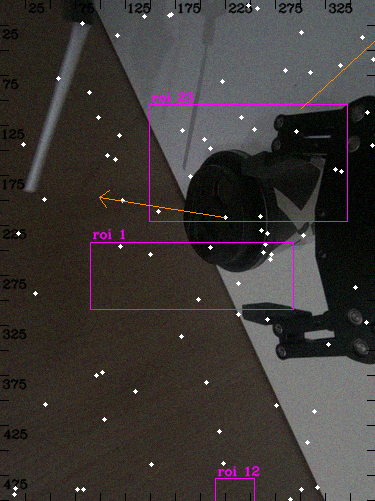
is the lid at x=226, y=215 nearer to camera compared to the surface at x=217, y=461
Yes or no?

yes

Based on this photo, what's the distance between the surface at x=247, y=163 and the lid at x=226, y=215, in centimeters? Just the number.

4

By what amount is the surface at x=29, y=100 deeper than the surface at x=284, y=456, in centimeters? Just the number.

9

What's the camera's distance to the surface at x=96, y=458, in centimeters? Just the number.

28

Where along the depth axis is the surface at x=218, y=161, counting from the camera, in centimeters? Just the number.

21

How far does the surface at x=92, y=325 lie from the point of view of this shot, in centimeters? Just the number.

33

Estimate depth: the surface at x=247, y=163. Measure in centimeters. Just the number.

17

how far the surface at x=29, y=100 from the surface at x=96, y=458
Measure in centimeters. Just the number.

46

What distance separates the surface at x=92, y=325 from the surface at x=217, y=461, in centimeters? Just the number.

19

